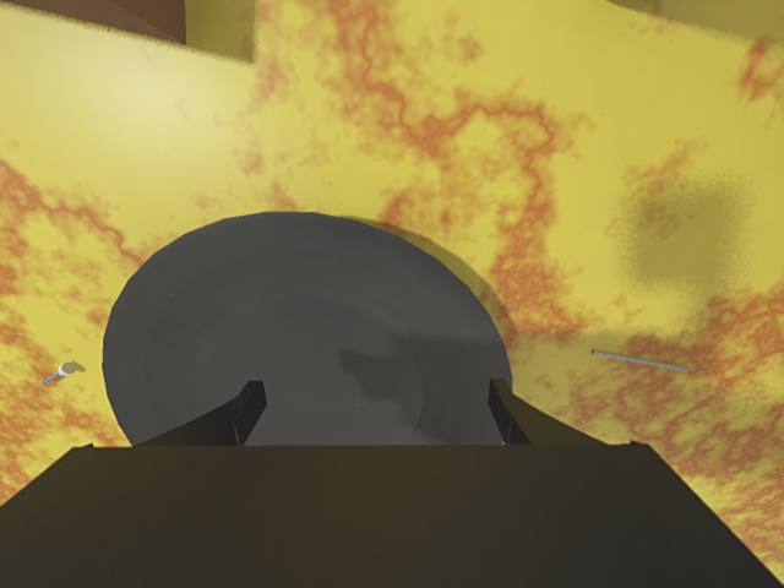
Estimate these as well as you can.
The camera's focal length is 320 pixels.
How far ahead of your fingertips is the driver bit, counting only the way the gripper faces? approximately 4.5 cm
Distance and direction, both horizontal and vertical, from the gripper's aim to the plate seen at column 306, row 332? 4.0 cm to the left, 0.6 cm up
How much do the fingers need to go left or right to get in line with the bolt? 17.7 cm to the left
Horizontally speaking, is the driver bit right of the tool tip? True or false? true
Should the hand be moved left or right to match up with pixel column 301, row 436? left
Along the tool's pointing axis, how far past the tip is the plate? approximately 4.2 cm
